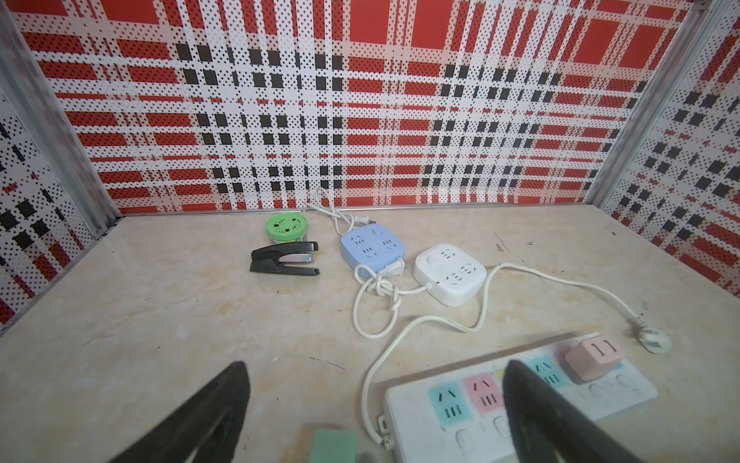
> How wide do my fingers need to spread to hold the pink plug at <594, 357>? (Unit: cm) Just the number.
5.1
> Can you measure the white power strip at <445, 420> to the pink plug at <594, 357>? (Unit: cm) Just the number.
16.4
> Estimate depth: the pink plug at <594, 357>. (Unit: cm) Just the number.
26.6
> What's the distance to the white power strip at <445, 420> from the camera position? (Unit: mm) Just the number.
253
